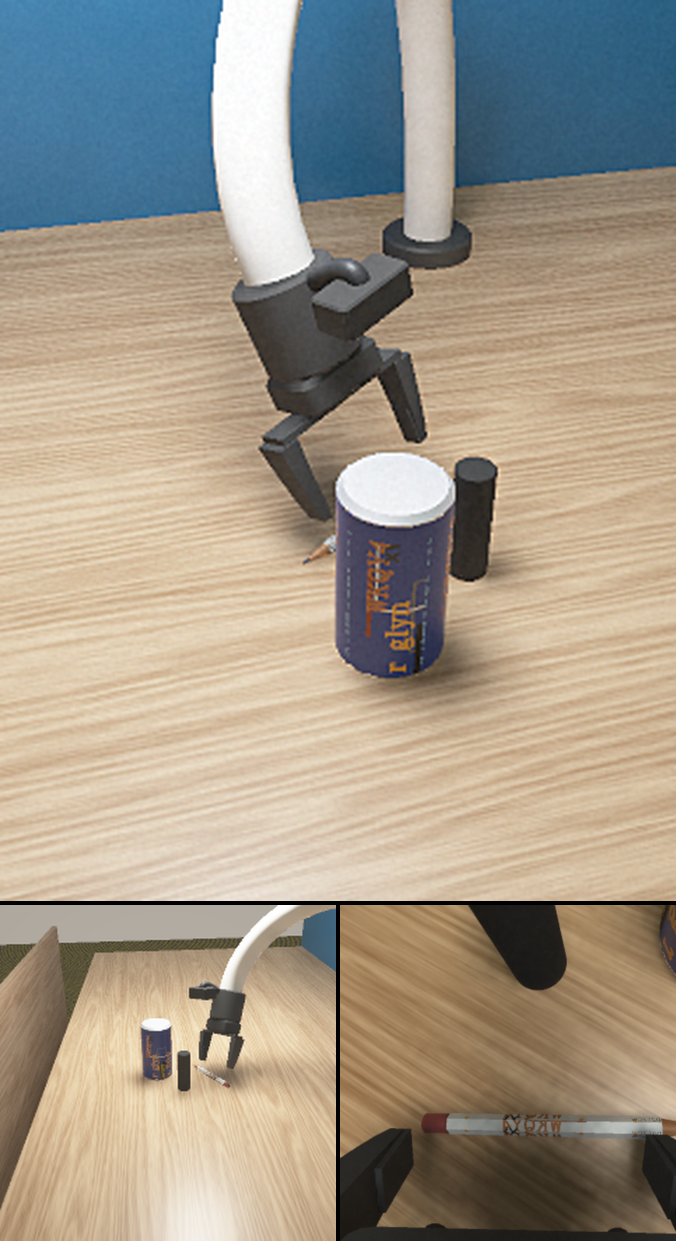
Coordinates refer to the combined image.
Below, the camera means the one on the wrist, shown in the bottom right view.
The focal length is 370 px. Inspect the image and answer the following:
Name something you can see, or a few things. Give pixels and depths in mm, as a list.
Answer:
- pencil (555,1125): 162 mm
- cylinder (526,942): 126 mm

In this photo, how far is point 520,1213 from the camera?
6.74 inches

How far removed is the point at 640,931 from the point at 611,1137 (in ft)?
0.31

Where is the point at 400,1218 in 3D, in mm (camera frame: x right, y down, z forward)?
(-52, 72, 185)

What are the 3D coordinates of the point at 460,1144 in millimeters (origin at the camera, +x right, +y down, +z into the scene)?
(-23, 35, 181)

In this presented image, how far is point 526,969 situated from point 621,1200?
0.11m

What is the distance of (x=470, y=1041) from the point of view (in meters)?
0.18

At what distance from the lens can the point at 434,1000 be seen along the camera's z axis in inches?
7.52

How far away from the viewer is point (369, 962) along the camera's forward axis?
7.96 inches

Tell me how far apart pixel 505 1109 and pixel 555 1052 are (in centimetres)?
3.6

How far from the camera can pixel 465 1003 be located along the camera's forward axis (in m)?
0.19

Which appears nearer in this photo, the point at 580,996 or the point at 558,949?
the point at 558,949

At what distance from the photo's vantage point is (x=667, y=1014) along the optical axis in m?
0.16

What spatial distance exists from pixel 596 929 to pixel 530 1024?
2.14 inches

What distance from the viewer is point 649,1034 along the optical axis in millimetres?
164

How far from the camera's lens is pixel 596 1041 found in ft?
0.56
